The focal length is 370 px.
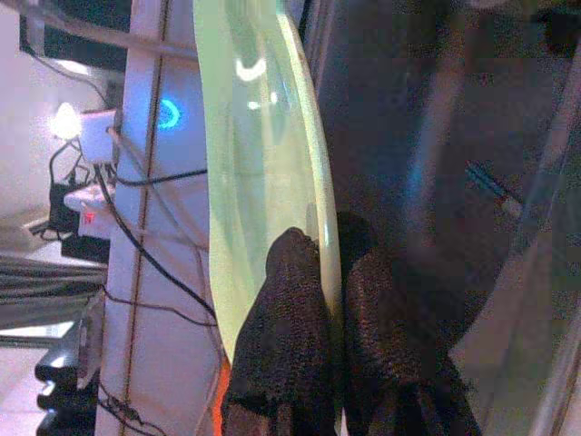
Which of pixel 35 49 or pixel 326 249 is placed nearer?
pixel 326 249

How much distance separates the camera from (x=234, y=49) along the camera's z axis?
0.183 metres

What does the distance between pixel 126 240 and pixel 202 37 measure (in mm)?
386

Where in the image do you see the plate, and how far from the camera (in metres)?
(244, 163), 0.206 metres

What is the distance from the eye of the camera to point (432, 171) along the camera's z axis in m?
0.476

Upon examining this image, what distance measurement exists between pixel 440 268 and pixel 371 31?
301 millimetres

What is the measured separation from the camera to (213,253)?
25.1cm

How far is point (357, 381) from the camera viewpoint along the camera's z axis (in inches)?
2.44

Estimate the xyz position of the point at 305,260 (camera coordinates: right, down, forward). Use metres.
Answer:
(0.002, 0.008, 0.077)

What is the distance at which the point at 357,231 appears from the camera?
3.24 inches

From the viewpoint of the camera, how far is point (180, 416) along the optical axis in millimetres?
605

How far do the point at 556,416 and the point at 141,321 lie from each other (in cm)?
54.9

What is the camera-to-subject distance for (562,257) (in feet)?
0.376

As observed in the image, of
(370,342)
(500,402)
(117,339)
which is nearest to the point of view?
(370,342)

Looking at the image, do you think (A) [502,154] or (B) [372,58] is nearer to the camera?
(A) [502,154]

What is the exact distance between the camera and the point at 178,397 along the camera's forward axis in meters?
0.597

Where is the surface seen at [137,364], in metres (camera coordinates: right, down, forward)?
(-0.243, 0.226, 0.572)

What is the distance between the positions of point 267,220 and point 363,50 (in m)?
0.360
